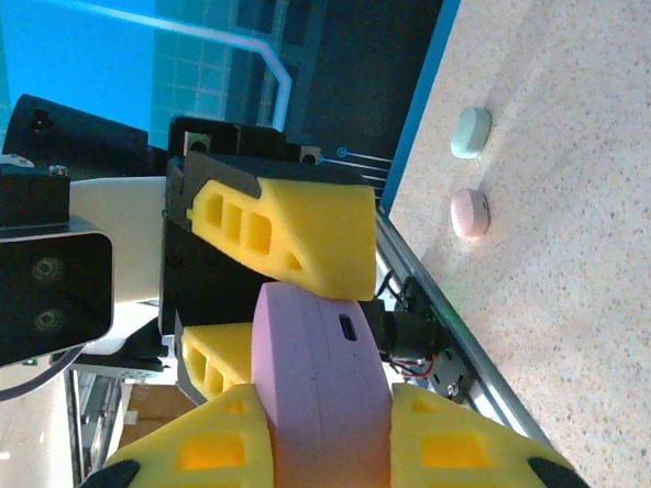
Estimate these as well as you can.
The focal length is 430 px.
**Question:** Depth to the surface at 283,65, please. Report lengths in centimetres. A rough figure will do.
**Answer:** 67 centimetres or so.

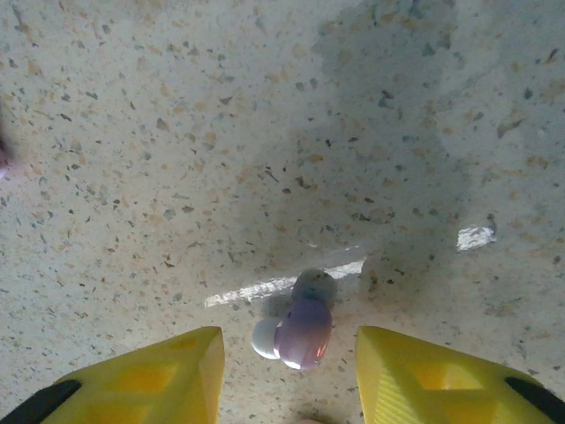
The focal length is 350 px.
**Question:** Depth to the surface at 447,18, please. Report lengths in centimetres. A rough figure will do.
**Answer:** 7 centimetres or so.

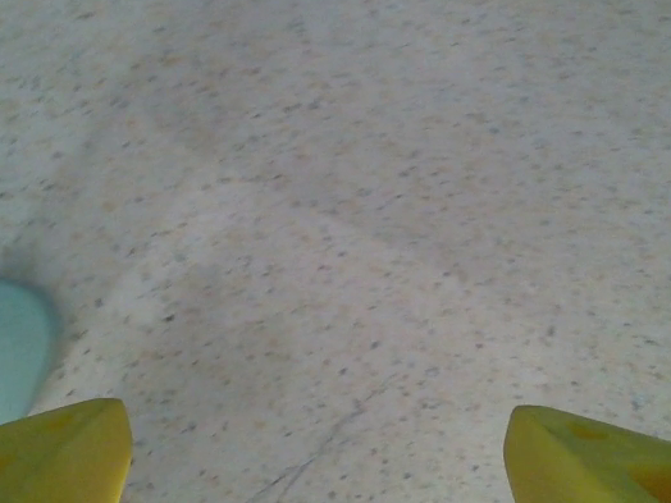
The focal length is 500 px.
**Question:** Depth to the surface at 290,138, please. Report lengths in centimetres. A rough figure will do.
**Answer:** 23 centimetres or so.

